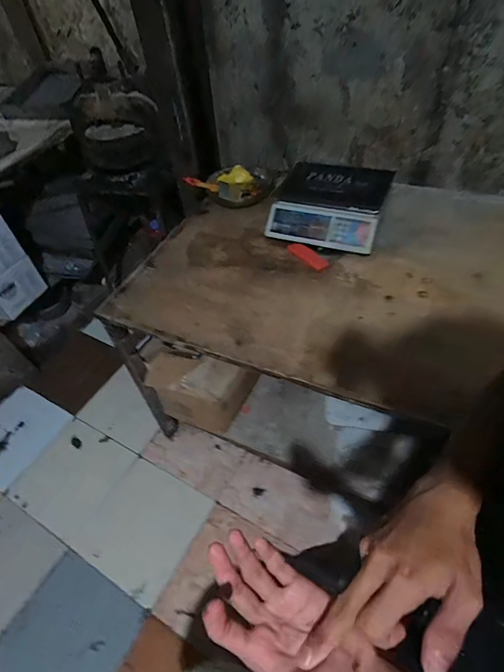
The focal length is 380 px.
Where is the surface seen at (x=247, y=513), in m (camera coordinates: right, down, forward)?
(-0.019, 0.673, 1.429)

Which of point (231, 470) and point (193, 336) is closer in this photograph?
point (193, 336)

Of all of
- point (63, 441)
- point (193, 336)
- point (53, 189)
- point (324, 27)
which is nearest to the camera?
point (193, 336)

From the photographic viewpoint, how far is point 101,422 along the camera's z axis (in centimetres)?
172.4

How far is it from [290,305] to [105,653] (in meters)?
1.27

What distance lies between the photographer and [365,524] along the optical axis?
128.2cm

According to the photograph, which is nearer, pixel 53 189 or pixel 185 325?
pixel 185 325

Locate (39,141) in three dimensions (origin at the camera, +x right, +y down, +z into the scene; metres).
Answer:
(-1.000, -0.917, 1.772)

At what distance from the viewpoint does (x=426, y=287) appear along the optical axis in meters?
0.98

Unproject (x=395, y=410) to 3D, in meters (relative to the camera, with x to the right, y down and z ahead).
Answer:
(0.294, 0.154, 0.772)

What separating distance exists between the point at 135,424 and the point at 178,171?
3.701 ft

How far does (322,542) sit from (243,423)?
0.50m

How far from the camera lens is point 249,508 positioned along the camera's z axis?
4.713ft

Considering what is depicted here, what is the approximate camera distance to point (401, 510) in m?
0.34

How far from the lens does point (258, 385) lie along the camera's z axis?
1.37m

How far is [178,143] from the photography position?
1.49 m

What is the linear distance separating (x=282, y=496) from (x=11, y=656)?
101.4 cm

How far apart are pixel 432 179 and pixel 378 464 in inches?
47.08

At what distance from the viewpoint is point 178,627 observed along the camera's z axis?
1210mm

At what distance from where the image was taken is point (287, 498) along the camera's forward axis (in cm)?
143.7

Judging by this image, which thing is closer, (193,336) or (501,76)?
(193,336)

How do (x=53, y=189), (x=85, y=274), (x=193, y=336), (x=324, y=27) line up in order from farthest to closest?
(x=85, y=274)
(x=53, y=189)
(x=324, y=27)
(x=193, y=336)

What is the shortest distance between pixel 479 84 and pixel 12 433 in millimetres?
2404
